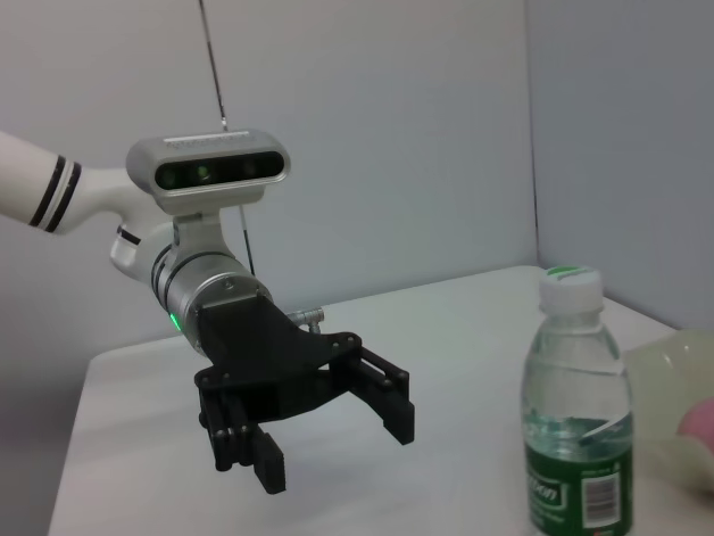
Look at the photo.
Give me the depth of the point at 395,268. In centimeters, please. Roughly 93.5 centimeters.
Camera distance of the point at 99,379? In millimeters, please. Roughly 764 millimeters.
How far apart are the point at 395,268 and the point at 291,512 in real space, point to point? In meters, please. Roughly 0.487 meters.
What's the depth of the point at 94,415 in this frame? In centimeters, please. Roughly 68.0 centimeters.
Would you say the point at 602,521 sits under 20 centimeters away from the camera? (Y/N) N.
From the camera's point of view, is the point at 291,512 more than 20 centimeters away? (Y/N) Y.
